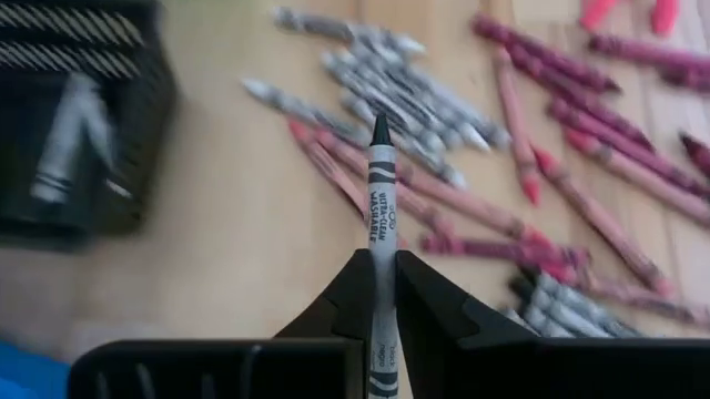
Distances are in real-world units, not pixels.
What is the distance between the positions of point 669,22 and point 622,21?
23 mm

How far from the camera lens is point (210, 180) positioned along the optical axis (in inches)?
7.37

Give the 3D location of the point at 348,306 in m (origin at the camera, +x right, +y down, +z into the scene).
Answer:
(-0.001, 0.020, 0.070)

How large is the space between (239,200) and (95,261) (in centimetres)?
7.5

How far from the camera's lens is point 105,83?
0.196 metres

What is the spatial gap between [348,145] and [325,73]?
4.8 cm

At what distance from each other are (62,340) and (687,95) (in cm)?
34.8

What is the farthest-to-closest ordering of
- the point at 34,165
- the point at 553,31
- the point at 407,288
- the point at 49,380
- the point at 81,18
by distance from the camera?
the point at 553,31, the point at 34,165, the point at 81,18, the point at 49,380, the point at 407,288

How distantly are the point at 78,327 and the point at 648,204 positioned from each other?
0.287 meters

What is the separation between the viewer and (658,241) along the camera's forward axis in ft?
0.588

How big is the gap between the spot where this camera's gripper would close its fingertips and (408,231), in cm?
7.1

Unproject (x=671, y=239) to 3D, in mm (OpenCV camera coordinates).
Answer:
(160, 19, 179)

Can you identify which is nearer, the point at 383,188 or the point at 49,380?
the point at 383,188

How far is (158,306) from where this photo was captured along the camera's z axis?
0.169 metres

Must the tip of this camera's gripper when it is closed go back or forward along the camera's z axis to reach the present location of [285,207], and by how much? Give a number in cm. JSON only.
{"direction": "forward", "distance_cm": 7.4}

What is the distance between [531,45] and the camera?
8.01 inches

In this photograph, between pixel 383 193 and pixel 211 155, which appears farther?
pixel 211 155

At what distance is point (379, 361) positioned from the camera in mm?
95

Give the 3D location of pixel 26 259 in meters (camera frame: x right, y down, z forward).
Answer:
(-0.162, 0.029, 0.175)

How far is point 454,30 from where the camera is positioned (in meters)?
0.214

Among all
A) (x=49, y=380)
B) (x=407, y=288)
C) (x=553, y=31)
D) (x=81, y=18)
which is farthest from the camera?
(x=553, y=31)

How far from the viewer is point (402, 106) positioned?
193mm

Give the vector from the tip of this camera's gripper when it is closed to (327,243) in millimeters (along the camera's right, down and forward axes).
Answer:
(-24, 2, 69)

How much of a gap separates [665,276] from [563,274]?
52 mm

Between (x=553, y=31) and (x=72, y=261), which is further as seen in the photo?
(x=553, y=31)

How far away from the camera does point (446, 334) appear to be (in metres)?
0.065

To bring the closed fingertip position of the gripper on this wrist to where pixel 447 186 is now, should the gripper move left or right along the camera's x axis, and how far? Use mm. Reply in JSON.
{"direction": "right", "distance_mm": 37}
